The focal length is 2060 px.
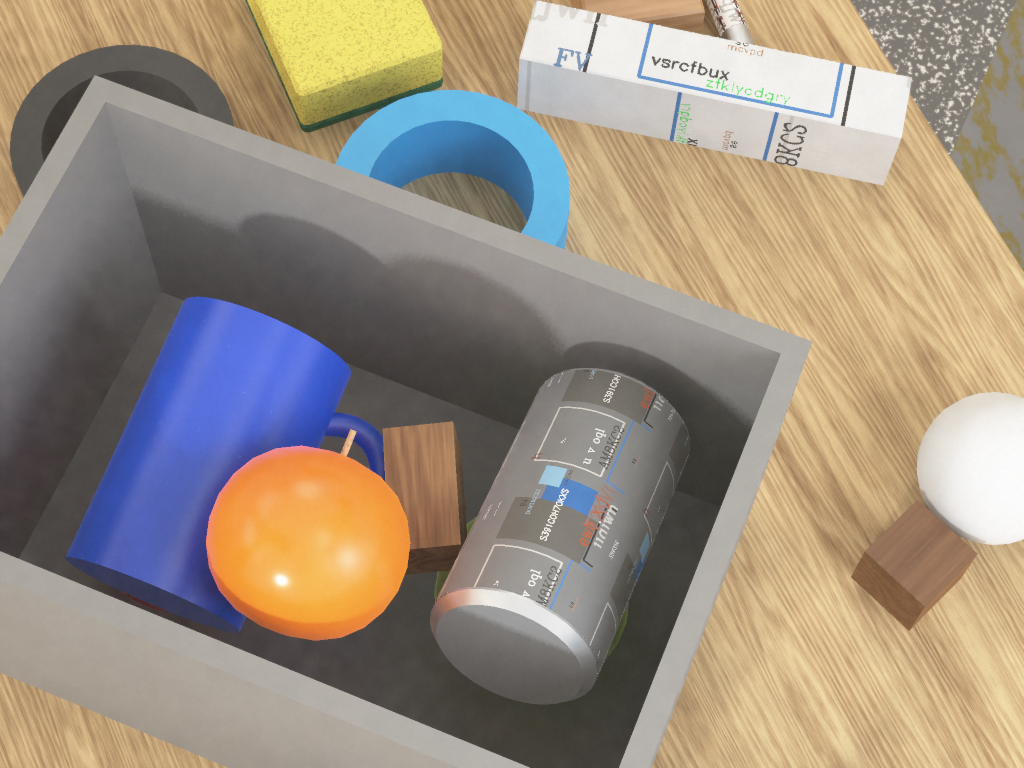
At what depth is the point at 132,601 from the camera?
35.42 inches

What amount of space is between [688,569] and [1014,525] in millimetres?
142

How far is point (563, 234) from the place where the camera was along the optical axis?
93.5 centimetres

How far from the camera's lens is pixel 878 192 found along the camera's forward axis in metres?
0.995

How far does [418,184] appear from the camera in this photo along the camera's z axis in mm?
991

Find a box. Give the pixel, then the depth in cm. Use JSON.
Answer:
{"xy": [712, 92], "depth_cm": 96.2}

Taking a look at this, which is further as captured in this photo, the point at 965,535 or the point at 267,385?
the point at 965,535

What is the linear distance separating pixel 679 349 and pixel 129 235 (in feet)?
0.829

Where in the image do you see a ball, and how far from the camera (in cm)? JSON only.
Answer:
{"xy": [976, 468], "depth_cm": 87.2}

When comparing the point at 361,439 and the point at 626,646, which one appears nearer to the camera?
the point at 361,439

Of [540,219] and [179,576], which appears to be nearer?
[179,576]

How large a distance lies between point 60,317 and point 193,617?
13.7 centimetres

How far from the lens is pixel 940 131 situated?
2.010 metres

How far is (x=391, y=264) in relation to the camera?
0.836m

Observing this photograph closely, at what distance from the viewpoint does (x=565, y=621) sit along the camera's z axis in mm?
736

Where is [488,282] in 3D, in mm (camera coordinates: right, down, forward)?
(-9, -40, 816)

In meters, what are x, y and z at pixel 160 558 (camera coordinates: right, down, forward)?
(-0.131, 0.065, 0.768)

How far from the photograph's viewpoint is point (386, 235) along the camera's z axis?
815 mm

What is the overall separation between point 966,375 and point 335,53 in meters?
0.333
